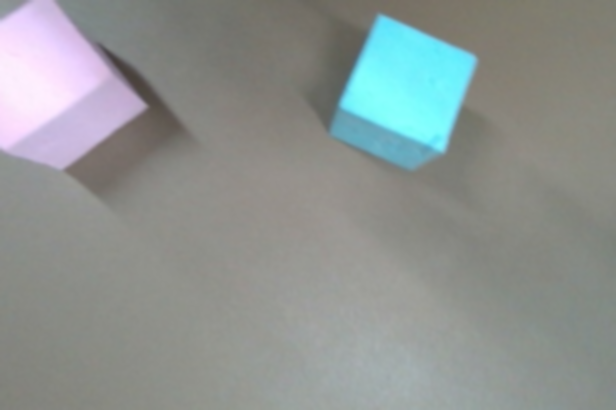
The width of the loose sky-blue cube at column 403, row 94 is 60 millimeters.
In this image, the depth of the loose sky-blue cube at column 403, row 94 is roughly 241 millimeters.
